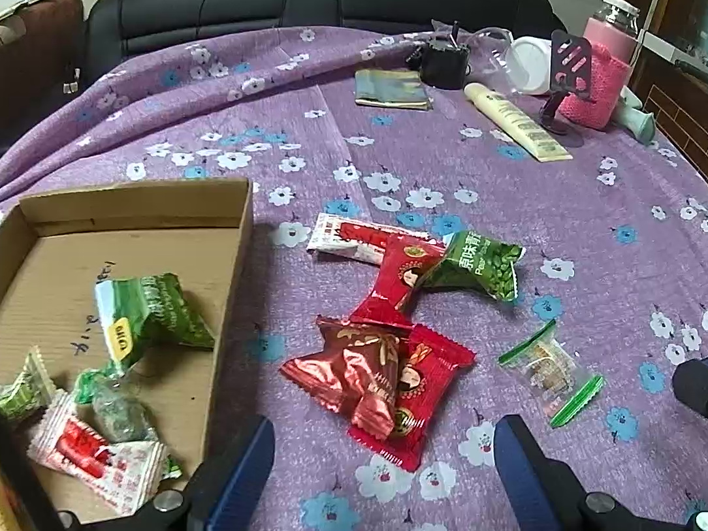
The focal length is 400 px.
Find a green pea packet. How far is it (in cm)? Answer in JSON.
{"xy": [482, 263], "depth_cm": 21.6}
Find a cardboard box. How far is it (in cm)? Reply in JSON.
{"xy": [170, 233], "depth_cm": 23.8}
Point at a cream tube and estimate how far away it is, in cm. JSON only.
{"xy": [490, 104], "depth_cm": 37.8}
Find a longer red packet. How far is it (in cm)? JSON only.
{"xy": [432, 357], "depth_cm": 19.1}
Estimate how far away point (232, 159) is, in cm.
28.7
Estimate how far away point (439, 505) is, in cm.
16.4
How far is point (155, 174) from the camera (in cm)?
27.5
